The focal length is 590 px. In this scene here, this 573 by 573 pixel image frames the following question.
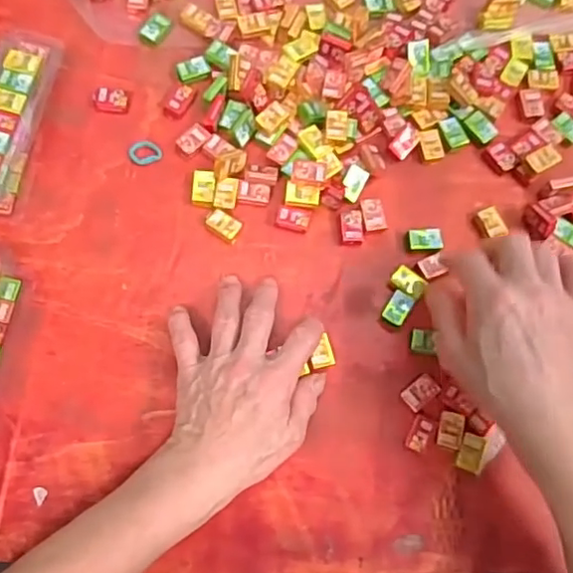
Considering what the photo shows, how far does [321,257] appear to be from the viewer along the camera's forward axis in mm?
462

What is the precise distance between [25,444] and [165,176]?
230mm

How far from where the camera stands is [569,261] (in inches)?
15.53

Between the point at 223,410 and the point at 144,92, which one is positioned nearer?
the point at 223,410

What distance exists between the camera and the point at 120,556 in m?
0.31

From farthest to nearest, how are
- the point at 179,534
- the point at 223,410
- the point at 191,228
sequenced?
1. the point at 191,228
2. the point at 223,410
3. the point at 179,534

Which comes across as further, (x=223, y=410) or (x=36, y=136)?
(x=36, y=136)

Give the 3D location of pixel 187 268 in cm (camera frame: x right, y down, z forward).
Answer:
(-7.6, -1.2, 44.5)

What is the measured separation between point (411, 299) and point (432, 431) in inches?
3.86

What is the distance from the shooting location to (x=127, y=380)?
15.98 inches

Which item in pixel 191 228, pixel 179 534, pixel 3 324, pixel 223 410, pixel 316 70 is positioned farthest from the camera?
pixel 316 70

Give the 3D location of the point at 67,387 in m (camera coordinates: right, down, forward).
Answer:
(-0.156, 0.072, 0.398)

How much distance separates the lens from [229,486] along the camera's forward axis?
34.6 centimetres

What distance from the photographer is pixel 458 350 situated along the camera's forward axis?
14.81 inches

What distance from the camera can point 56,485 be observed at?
0.37 metres

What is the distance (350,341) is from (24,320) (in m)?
0.24

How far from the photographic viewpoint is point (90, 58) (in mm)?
504

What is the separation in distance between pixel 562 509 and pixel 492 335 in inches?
4.22

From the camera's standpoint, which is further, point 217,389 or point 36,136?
point 36,136

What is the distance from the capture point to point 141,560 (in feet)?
1.05

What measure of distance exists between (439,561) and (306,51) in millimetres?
403

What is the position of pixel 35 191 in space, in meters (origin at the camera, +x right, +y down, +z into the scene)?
(-0.194, -0.072, 0.450)

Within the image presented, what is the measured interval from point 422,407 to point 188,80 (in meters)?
0.32
